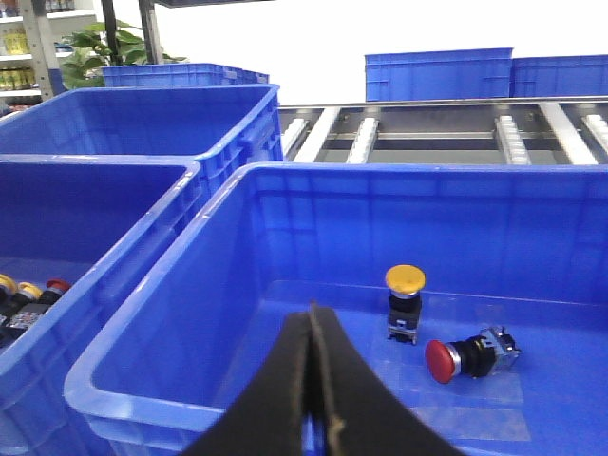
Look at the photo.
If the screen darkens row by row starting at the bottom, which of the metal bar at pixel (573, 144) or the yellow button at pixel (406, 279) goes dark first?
the yellow button
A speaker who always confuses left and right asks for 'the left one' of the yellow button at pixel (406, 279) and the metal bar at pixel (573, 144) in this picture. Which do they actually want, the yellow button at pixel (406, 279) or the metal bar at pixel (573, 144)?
the metal bar
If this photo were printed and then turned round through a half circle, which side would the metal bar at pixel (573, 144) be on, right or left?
left
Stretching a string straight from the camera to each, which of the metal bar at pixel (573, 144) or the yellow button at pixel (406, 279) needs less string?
the yellow button
